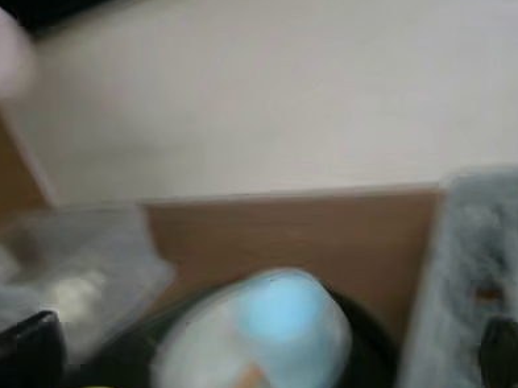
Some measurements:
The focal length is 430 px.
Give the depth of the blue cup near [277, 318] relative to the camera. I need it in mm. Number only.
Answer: 343
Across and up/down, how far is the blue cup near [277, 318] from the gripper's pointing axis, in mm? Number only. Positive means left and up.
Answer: (-7, -173)
